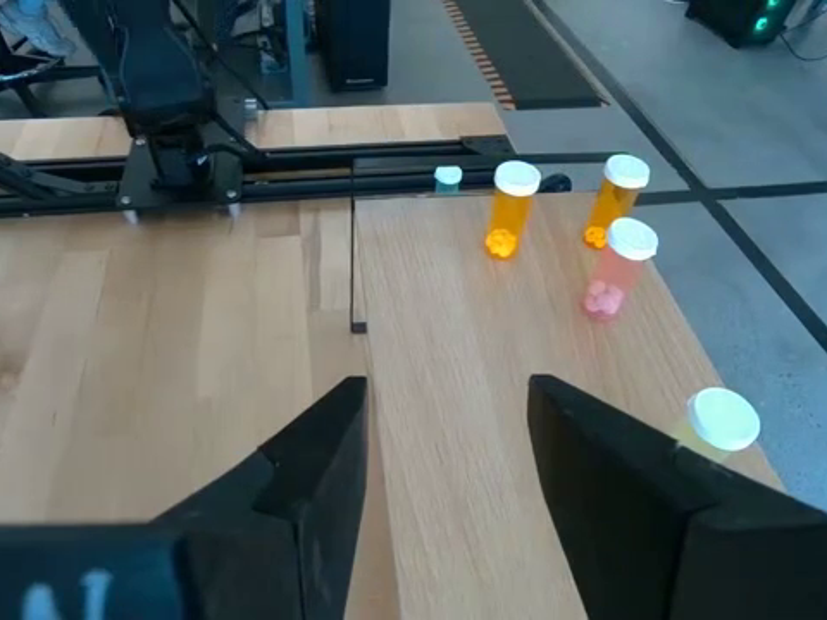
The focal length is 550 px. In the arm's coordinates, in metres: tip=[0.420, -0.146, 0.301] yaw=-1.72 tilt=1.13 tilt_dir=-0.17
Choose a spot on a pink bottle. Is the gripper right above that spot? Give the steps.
Pink bottle: pixel (615, 271)
Going straight down, the gripper lands: below the image
Gap right in the image ≈ 0.112 m
Gap up in the image ≈ 0.164 m
Image right, in the arm's axes = (cos(yaw), sin(yaw)) = (cos(-1.72), sin(-1.72)) = (-0.149, -0.989)
Image up, in the arm's axes = (-sin(yaw), cos(yaw)) = (0.989, -0.149)
Move = gap right × image right + gap up × image up = 0.112 × (-0.149, -0.989) + 0.164 × (0.989, -0.149) = (0.146, -0.135) m
Target = tip + move = (0.420, -0.146) + (0.146, -0.135) = (0.566, -0.281) m
Length of the move = √(0.146² + (-0.135)²) = 0.199 m
Lined up (within 0.02 m)? 0.199 ≥ 0.02, so no
